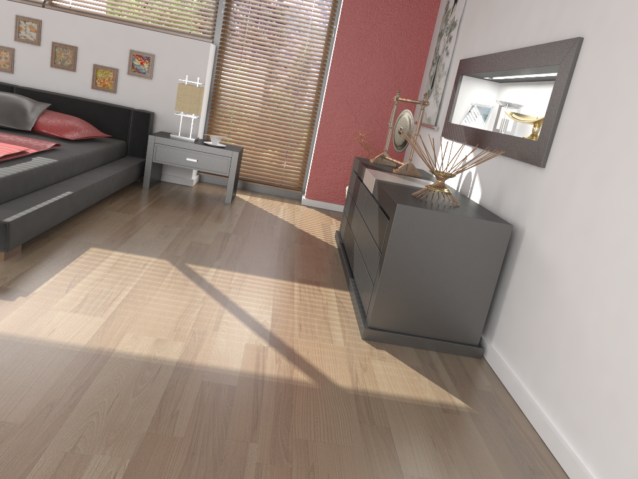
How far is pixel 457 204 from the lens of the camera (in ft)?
8.25

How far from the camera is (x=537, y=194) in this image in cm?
227

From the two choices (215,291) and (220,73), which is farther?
(220,73)

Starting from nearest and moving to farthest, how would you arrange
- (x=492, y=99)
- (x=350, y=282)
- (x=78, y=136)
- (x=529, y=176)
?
1. (x=529, y=176)
2. (x=350, y=282)
3. (x=492, y=99)
4. (x=78, y=136)

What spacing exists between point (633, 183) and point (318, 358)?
1232mm

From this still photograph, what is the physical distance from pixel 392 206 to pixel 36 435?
1533 millimetres

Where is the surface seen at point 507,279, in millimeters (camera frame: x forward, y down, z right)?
(2407, 172, 821)

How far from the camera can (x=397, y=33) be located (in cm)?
465

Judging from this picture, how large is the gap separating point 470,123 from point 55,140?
112 inches

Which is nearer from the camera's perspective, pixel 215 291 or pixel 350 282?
pixel 215 291

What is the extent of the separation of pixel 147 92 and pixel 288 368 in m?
3.36

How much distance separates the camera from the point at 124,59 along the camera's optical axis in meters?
4.52

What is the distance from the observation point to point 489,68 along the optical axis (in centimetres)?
307

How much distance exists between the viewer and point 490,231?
90.7 inches

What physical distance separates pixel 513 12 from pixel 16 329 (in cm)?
274

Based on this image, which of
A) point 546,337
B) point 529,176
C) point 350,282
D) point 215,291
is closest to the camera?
point 546,337

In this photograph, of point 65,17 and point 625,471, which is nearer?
point 625,471

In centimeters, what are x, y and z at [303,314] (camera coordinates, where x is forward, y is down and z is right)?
(252, 34, -7)

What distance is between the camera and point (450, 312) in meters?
2.39

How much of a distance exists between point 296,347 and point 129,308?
2.27 ft

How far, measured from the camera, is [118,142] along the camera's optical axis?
4337 millimetres

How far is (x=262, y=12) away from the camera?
4738 millimetres

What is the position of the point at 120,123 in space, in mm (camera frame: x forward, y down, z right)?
(4469, -935, -1605)
